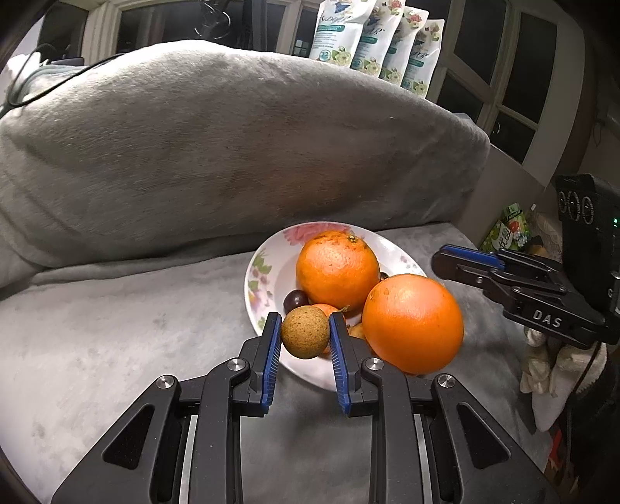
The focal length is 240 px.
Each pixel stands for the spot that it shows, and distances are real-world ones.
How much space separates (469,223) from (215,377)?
0.627 m

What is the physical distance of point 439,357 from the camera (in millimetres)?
121

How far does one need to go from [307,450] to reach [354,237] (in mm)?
172

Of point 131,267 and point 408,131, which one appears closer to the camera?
point 131,267

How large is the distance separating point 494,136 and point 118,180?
7.210 feet

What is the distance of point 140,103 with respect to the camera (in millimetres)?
105

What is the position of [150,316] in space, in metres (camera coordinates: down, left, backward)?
(0.050, 0.133, -0.169)

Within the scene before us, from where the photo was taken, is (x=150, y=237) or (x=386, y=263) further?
(x=386, y=263)

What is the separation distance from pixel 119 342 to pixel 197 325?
7.4 centimetres

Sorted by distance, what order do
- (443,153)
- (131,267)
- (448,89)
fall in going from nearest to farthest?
1. (131,267)
2. (443,153)
3. (448,89)

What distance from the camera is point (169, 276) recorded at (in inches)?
8.01

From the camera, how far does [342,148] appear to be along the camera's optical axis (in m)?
0.205

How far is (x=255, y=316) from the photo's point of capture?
0.163 m

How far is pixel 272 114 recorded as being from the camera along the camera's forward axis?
0.510ft

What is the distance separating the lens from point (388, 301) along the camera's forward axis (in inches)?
5.31

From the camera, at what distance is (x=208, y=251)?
9.09 inches

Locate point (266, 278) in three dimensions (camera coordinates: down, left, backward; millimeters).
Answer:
(17, 33, -200)
